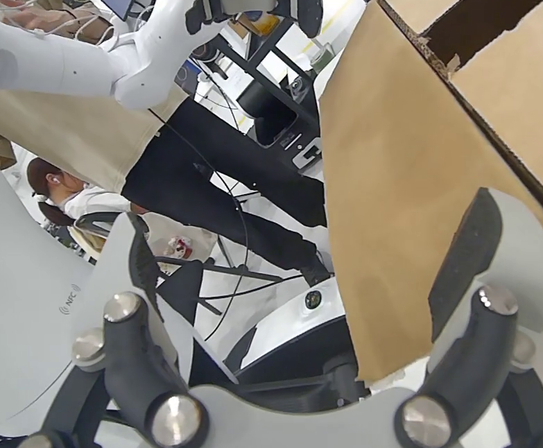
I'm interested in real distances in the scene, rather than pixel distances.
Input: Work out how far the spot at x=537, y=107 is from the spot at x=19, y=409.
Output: roughly 52.5 cm
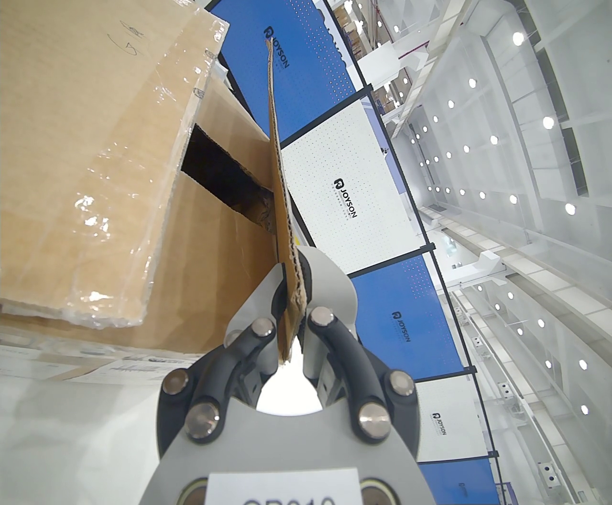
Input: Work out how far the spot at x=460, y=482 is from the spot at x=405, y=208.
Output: roughly 348.1 cm
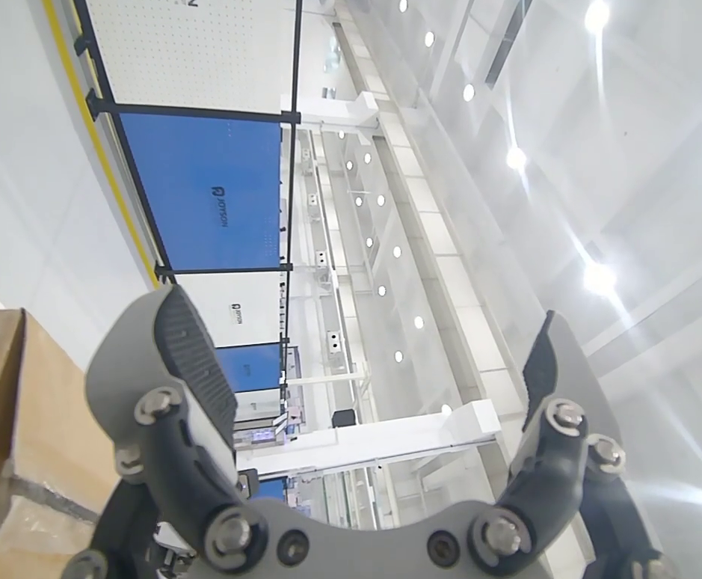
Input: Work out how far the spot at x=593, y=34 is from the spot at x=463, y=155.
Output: roughly 264.3 cm
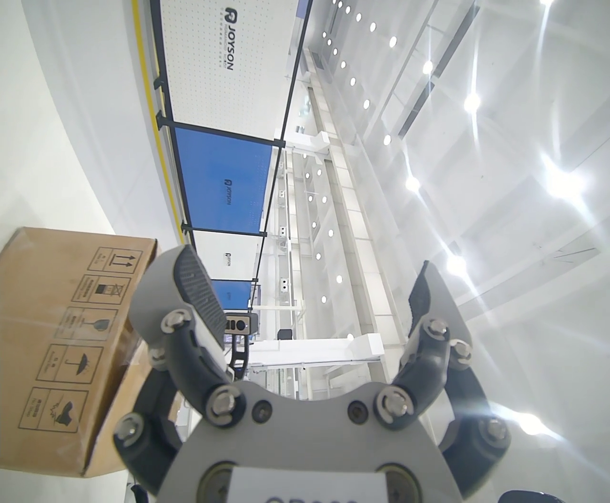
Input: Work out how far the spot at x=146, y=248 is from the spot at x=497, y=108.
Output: roughly 556.3 cm
